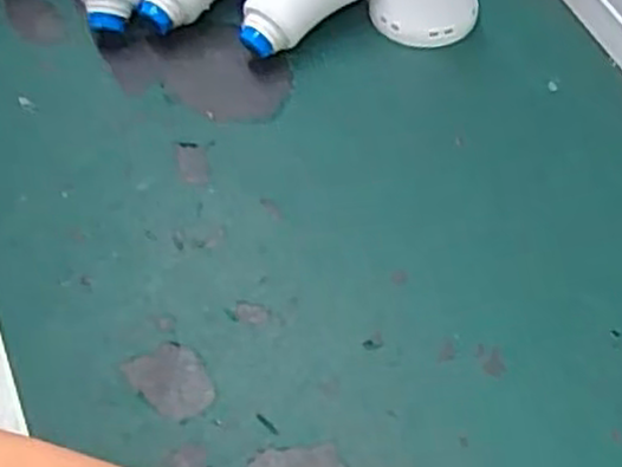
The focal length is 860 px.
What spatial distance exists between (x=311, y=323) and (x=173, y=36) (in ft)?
0.690

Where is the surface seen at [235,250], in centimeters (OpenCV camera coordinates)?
(-3.7, 0.9, 44.0)

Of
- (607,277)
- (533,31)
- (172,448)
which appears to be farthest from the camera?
(533,31)

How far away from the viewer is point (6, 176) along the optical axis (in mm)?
475

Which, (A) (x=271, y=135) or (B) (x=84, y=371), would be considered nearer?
(B) (x=84, y=371)

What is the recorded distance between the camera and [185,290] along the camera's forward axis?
16.70 inches

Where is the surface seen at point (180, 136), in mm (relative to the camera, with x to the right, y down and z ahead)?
(-69, -51, 484)

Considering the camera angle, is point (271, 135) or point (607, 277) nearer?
point (607, 277)

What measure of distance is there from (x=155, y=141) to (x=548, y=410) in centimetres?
25.3

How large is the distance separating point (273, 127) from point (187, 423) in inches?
6.98

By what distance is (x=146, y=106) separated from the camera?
503 millimetres

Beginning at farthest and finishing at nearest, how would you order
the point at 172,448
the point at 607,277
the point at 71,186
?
the point at 71,186, the point at 607,277, the point at 172,448

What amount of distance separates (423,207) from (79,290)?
0.173 m

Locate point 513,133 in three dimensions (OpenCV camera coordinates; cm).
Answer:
(11.2, -5.6, 47.2)

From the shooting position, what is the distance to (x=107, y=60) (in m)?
0.522

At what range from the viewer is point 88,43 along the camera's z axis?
531 mm

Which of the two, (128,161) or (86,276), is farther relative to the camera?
(128,161)

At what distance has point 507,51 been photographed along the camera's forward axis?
51.5 cm

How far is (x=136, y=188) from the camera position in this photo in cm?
46.7

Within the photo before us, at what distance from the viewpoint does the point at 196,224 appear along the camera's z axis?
0.448 meters

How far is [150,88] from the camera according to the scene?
0.508 metres

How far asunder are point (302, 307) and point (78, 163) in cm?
15.0

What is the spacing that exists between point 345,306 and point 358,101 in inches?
5.40
